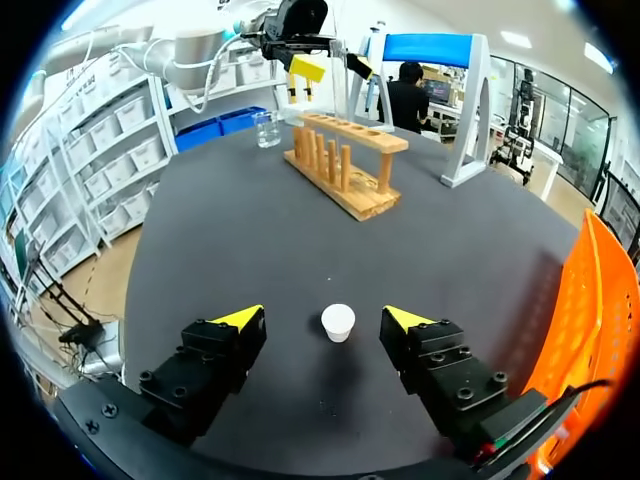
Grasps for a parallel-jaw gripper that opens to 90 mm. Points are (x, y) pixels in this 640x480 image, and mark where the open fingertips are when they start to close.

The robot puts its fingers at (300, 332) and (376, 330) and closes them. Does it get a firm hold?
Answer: Yes

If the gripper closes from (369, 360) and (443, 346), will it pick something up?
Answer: No

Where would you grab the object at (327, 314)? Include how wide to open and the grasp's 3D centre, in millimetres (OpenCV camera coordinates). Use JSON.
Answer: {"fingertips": [[308, 330], [367, 328]], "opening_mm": 43, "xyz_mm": [10, 70, 141]}

